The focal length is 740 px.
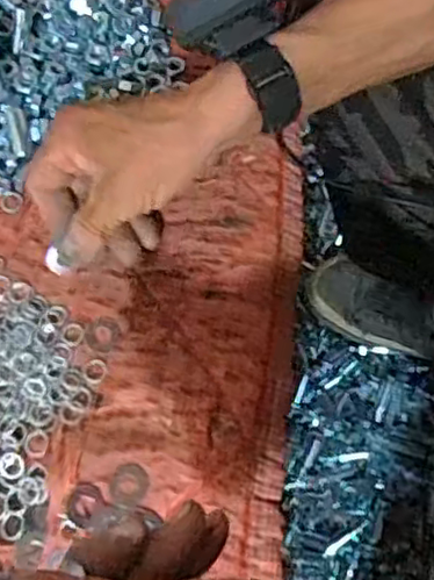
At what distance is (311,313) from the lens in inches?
34.99

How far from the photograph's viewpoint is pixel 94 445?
42.4 centimetres

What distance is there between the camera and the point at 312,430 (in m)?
0.85

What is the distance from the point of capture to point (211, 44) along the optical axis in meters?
0.39

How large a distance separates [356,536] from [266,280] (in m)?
0.43

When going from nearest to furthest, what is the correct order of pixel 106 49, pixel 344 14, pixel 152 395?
pixel 344 14
pixel 152 395
pixel 106 49

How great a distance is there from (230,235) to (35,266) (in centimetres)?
12.5

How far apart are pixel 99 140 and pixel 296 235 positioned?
0.500ft

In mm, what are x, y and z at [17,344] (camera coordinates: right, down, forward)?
(-118, 31, 442)

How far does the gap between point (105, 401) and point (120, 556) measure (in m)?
0.17

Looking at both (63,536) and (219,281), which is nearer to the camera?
(63,536)

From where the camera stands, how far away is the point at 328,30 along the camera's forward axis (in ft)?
1.27

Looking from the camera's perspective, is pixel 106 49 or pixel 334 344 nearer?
pixel 106 49

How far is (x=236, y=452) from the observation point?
42.9cm

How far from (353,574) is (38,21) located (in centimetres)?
61.2

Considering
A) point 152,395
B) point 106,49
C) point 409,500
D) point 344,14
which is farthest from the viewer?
point 409,500

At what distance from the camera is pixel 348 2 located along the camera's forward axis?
38.4cm

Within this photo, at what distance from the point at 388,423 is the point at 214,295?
43.2 cm

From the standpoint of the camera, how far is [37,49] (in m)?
0.50

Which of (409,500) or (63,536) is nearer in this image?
(63,536)

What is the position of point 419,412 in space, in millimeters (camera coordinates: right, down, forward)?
(213, 125, 821)

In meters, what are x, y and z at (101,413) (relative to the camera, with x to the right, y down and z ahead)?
(-0.066, 0.069, 0.435)

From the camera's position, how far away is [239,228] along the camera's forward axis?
1.562 feet
